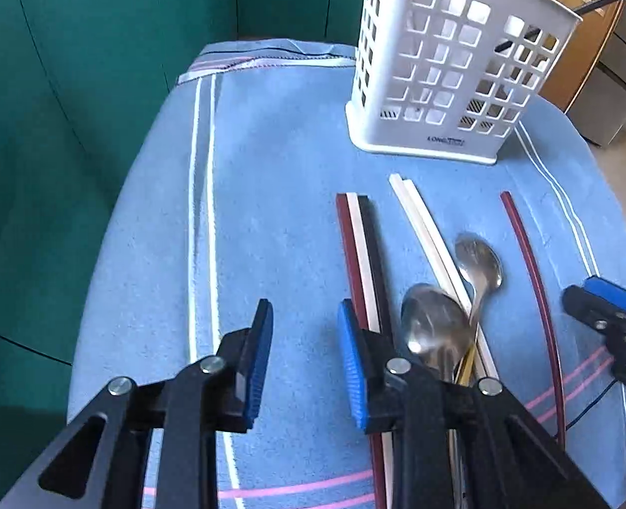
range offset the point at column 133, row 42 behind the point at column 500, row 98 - 0.305 m
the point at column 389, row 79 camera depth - 0.167 m
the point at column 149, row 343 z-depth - 0.144 m
